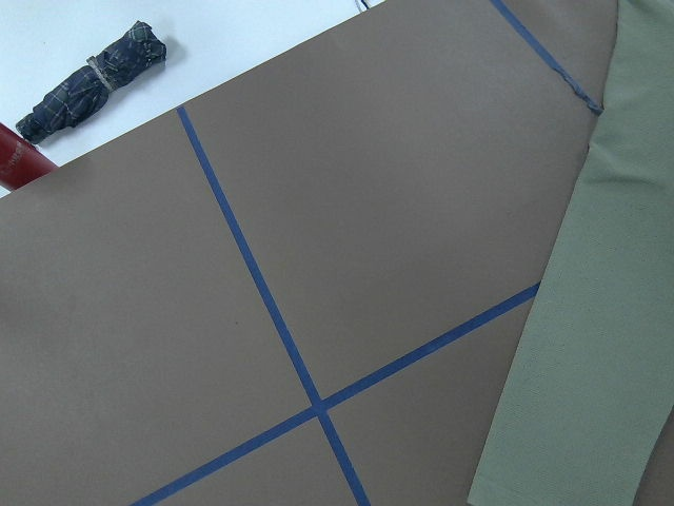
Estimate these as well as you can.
* **the spot at pixel x=400, y=215 depth value:** 20.3 in
* **viewer distance to the spot at pixel x=273, y=52:** 29.4 in
* **line length the spot at pixel x=400, y=215 to the spot at pixel x=275, y=229:** 5.3 in
* **the spot at pixel x=56, y=220 distance from viewpoint:** 22.7 in
* **the spot at pixel x=348, y=369 camera range:** 18.5 in
* **camera range to the spot at pixel x=577, y=225:** 19.1 in
* **the spot at pixel x=275, y=229 distance to camera:** 20.9 in
* **the spot at pixel x=568, y=473 depth:** 16.3 in
